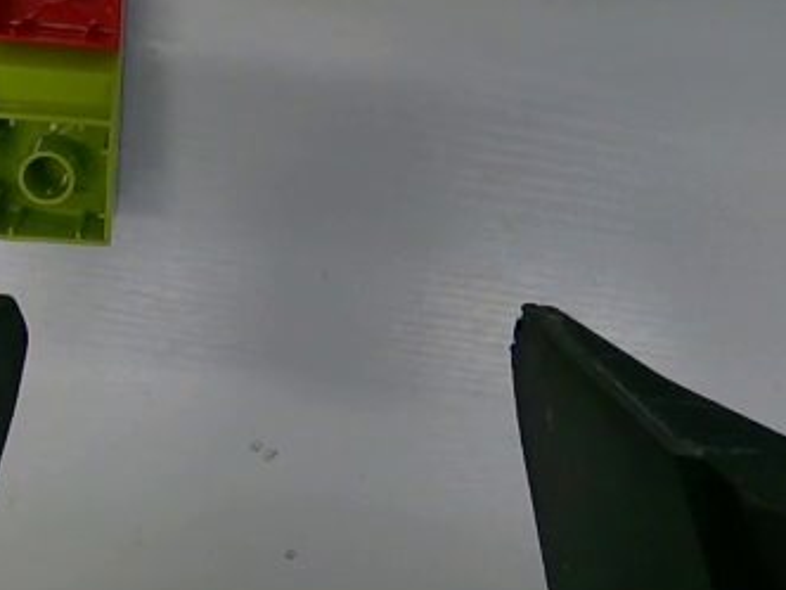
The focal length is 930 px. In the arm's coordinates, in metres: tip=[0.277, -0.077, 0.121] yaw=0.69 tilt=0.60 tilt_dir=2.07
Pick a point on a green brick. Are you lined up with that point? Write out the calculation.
Green brick: pixel (48, 107)
Going straight down, the gripper lands at: (221, 160)
Gap right in the image ~ -0.042 m
Gap up in the image ~ 0.020 m
Image right, in the arm's axes = (cos(yaw), sin(yaw)) = (cos(0.69), sin(0.69)) = (0.771, 0.637)
Image up, in the arm's axes = (-sin(yaw), cos(yaw)) = (-0.637, 0.771)
Move = gap right * image right + gap up * image up = -0.042 * (0.771, 0.637) + 0.020 * (-0.637, 0.771) = (-0.045, -0.011) m
Goal = tip + move = (0.277, -0.077) + (-0.045, -0.011) = (0.232, -0.088) m
Length of the move = sqrt((-0.045)**2 + (-0.011)**2) = 0.046 m
Lined up (within 0.02 m)? 0.046 >= 0.02, so no
